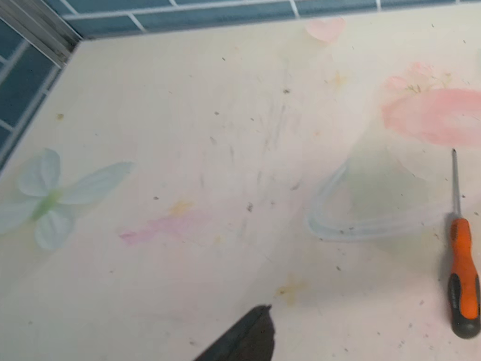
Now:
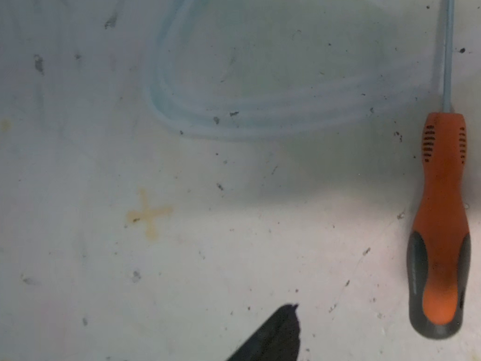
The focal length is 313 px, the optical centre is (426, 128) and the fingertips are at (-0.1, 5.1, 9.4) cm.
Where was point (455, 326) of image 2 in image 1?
[478, 325]
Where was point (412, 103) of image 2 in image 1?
[442, 220]
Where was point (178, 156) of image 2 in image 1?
[317, 252]
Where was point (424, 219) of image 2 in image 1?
[456, 266]
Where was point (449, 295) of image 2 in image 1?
[473, 301]
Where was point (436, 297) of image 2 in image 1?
[467, 302]
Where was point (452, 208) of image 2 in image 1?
[469, 260]
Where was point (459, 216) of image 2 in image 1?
[473, 264]
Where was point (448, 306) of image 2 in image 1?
[473, 307]
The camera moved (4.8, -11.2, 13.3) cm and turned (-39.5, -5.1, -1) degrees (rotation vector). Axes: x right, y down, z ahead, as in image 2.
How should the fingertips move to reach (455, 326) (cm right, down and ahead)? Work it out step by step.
Same point in image 1: (478, 325)
Lens distortion: small
With the camera's turn undone = (478, 325) rotated by (39.5, 5.1, 1) degrees = (497, 90)
Disparity in y = 90 - 326 = -236 px
Pixels from centre = 90 - 128 = -38 px
Depth = (focal length · move down - pixels from centre · move ahead) / disparity = (313 · (-11.2) - (-38) · 13.3) / (-236) = (-3505.6 - (-505.4)) / (-236) = -3000.2 / (-236) = 12.7 cm
Right of the camera ≈ 1.2 cm
Down from the camera ≈ 7.5 cm
Offset = (right, down, depth) - fingertips = (1.2, 7.5, 12.7) - (-0.1, 5.1, 9.4) = (1.3, 2.4, 3.3) cm
If I closed now, would that point be between the fingertips? no
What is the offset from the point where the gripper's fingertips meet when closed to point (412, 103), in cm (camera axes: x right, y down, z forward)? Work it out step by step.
Same point in image 1: (442, 220)
Lens distortion: small, but non-square pixels can throw off triangulation
Estimated depth ≈ 14.0 cm
Right of the camera = (x - centre x) · depth / focal length = (412 - 426) · 14.0 / 313 = -0.6 cm
Down from the camera = (y - centre y) · depth / focal length = (103 - 128) · 14.0 / 313 = -1.1 cm
Offset = (right, down, depth) - fingertips = (-0.6, -1.1, 14.0) - (-0.1, 5.1, 9.4) = (-0.5, -6.2, 4.6) cm
If I closed now, would that point be between the fingertips? no
